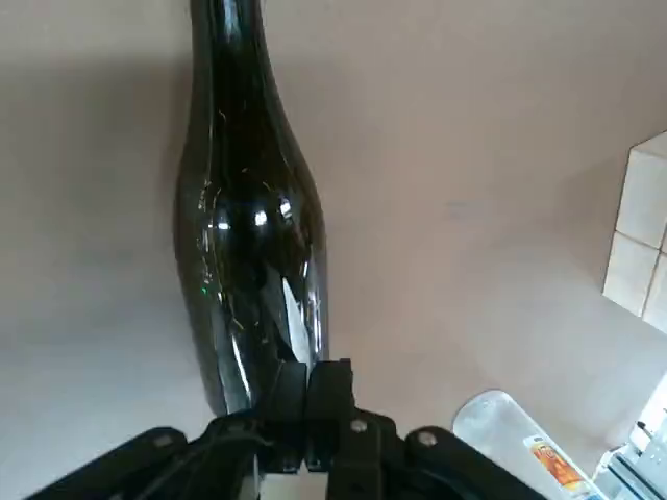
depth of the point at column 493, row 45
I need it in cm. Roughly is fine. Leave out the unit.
28
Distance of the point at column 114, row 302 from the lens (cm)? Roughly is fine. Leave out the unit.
26
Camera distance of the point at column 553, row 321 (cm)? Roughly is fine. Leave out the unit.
48
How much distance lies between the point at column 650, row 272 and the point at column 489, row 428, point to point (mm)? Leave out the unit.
248
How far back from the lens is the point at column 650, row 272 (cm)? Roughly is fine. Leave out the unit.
42
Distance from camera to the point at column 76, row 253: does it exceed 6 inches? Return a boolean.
true
